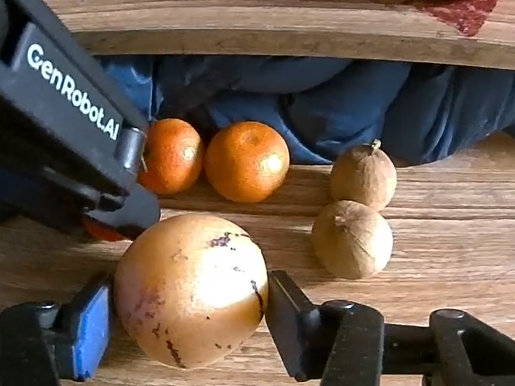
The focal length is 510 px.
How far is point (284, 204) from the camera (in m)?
0.198
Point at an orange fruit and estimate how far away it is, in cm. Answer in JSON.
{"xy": [247, 160], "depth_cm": 18.7}
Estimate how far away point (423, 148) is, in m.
0.196
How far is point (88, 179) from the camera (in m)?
0.101
